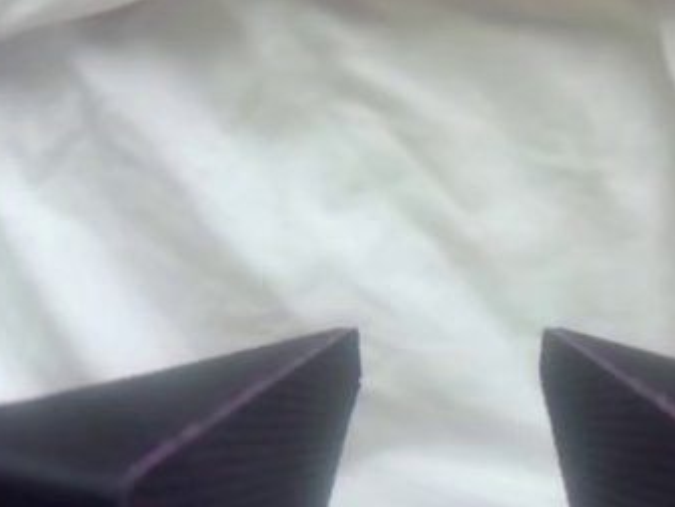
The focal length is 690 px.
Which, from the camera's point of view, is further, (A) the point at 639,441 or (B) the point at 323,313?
(B) the point at 323,313

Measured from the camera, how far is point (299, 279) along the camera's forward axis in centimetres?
21.5

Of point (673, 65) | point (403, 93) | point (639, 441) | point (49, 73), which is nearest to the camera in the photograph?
point (639, 441)

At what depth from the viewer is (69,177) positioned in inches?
9.80

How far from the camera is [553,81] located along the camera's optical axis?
190 mm

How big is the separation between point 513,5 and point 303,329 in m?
0.119

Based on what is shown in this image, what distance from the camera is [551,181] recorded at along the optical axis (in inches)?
7.50

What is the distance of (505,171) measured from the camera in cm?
19.5

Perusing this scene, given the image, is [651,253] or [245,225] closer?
[651,253]

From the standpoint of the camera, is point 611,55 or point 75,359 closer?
point 611,55

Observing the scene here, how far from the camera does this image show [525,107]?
193 mm

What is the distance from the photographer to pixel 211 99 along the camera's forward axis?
22.8 centimetres

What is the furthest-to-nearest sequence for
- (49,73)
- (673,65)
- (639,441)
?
1. (49,73)
2. (673,65)
3. (639,441)

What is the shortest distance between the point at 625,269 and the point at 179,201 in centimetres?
14.5

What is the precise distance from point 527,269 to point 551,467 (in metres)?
0.058

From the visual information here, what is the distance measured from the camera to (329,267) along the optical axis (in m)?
0.212

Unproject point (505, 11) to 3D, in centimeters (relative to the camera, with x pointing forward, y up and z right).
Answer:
(19.5, 7.3, 5.0)

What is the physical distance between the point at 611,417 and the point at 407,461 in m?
0.128

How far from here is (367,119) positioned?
0.209 m

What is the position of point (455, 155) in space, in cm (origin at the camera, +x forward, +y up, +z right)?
(20.0, 2.9, 3.5)

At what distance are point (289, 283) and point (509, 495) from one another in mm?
92

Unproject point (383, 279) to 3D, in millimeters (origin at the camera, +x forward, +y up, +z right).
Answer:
(207, -8, 14)

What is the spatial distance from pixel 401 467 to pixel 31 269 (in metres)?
0.149
